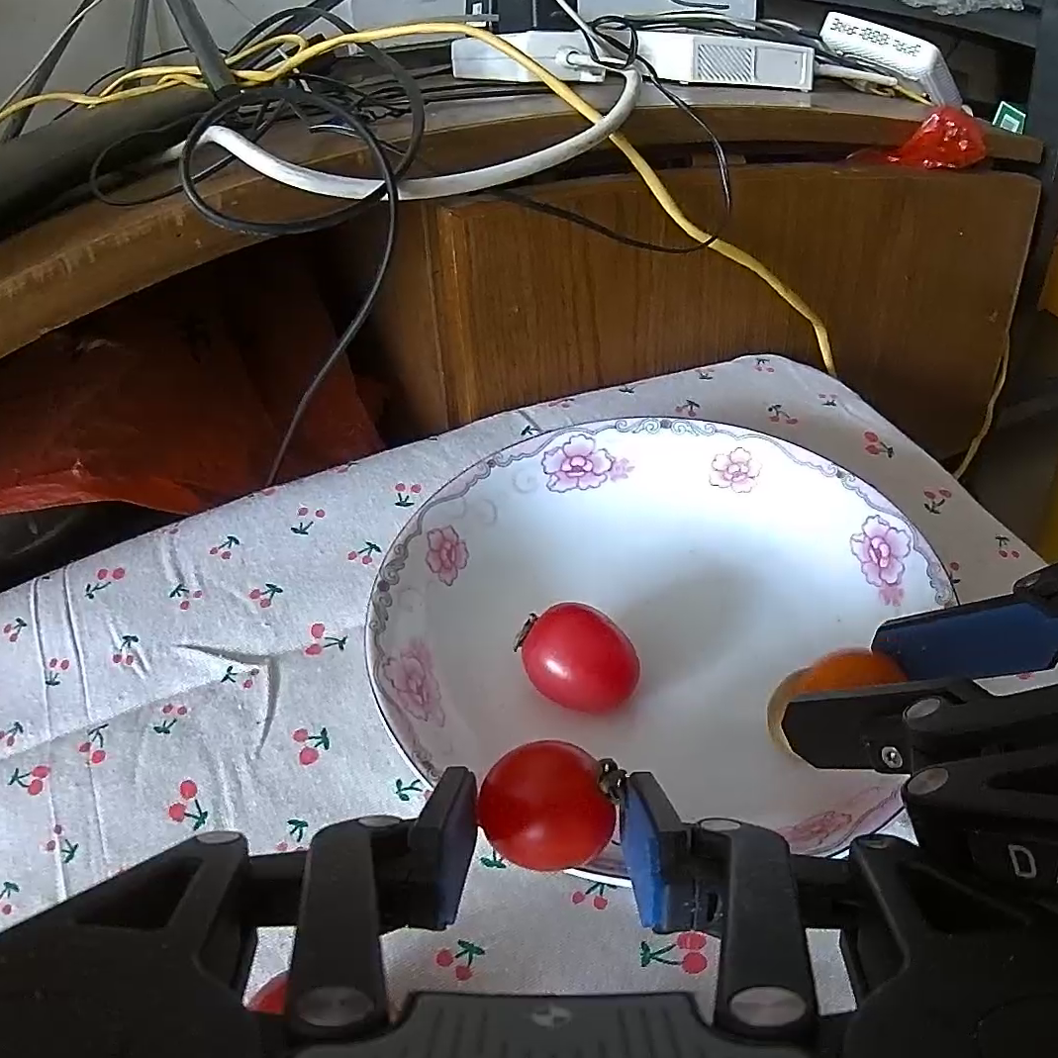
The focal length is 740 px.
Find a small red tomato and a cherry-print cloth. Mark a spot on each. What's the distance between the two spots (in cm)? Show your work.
Small red tomato: at (580, 659), depth ~ 20.7 cm
Cherry-print cloth: at (173, 686), depth ~ 23.6 cm
Gap in the image plane ~ 14.2 cm
Depth gap = 23.6 - 20.7 = 2.9 cm
Distance = sqrt(gap in the image plane**2 + depth gap**2) = sqrt(14.2**2 + 2.9**2) = 14.5 cm
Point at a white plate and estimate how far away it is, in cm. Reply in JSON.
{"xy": [739, 556], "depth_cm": 26.1}
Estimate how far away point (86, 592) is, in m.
0.255
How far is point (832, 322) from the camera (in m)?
0.374
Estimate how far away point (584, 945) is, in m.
0.179
